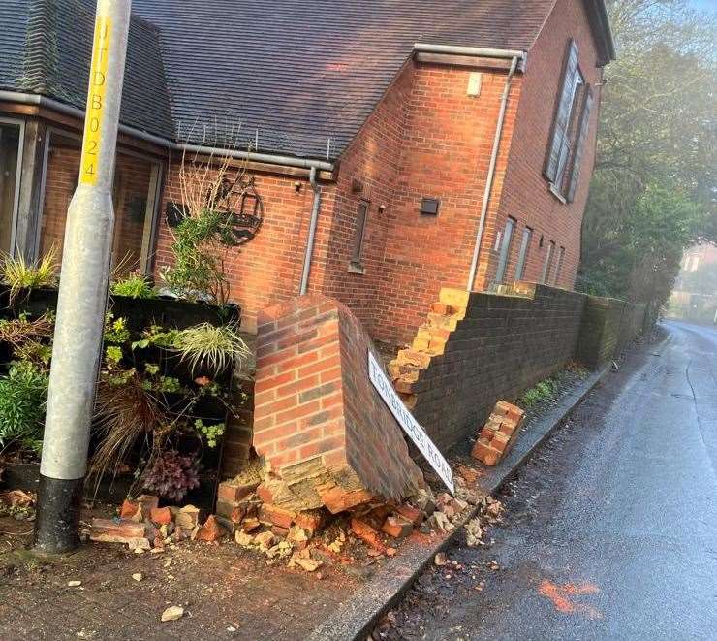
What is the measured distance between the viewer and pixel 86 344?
10.5ft

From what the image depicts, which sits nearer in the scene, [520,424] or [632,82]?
[520,424]

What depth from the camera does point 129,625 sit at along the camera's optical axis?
109 inches

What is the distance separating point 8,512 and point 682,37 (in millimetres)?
30755

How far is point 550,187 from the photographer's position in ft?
47.4

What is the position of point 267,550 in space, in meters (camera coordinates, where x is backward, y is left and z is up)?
(-3.54, 0.51, -1.28)

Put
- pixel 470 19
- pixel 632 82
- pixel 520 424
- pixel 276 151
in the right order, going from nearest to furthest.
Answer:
pixel 520 424
pixel 276 151
pixel 470 19
pixel 632 82

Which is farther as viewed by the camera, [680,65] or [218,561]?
[680,65]

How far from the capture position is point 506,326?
24.5 ft

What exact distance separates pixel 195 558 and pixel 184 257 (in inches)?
77.6

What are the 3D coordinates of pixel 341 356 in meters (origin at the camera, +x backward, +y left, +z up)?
(-3.78, 0.10, -0.21)

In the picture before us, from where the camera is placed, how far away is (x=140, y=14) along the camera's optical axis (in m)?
13.4

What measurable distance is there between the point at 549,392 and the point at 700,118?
2511 cm

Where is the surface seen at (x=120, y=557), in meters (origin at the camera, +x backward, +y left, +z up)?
(-3.34, 1.25, -1.24)

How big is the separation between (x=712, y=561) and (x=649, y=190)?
2433 cm

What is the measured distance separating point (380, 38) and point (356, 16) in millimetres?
1485

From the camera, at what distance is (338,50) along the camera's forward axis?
1159cm

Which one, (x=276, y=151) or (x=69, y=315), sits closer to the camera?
(x=69, y=315)

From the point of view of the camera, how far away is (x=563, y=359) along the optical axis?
534 inches

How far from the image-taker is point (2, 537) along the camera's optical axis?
11.0 ft

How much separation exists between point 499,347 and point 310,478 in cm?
441

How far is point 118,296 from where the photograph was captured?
392cm

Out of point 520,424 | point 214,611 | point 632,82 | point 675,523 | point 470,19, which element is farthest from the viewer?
point 632,82
